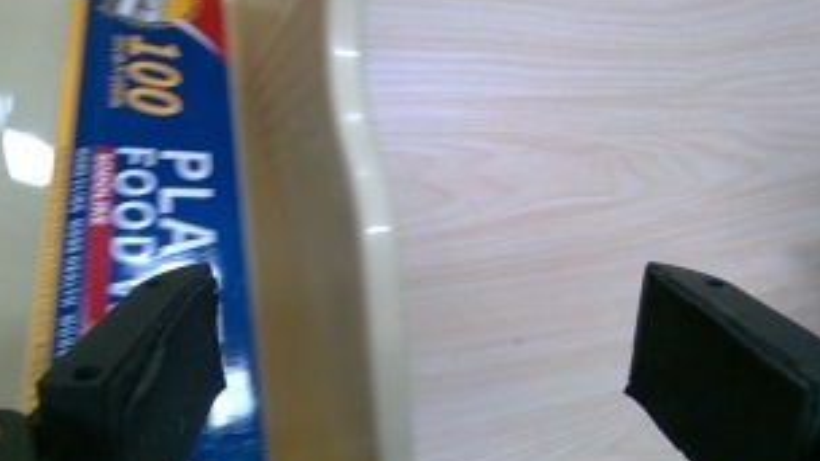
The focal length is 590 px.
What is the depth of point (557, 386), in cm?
35.2
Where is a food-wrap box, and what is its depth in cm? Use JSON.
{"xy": [160, 168], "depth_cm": 16.9}
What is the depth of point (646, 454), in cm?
37.9
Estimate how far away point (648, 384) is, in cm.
9.9
